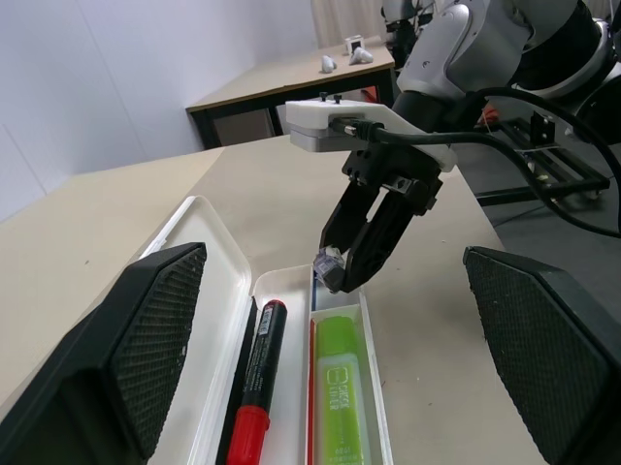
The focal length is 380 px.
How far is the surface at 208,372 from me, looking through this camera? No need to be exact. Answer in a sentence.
The picture puts the surface at 208,372 at a depth of 23 cm.

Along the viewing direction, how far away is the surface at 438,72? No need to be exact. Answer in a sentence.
In camera coordinates, the surface at 438,72 has a depth of 23 cm.

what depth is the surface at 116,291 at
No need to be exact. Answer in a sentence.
The surface at 116,291 is at a depth of 7 cm.

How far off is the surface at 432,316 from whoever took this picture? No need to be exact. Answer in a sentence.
The estimated depth of the surface at 432,316 from the camera is 25 cm.

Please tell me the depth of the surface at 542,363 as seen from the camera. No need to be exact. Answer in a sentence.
From the lens, the surface at 542,363 is about 7 cm away.

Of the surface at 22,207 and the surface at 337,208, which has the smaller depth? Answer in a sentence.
Weighing the surface at 22,207 against the surface at 337,208 for camera distance, the nearer is the surface at 337,208.

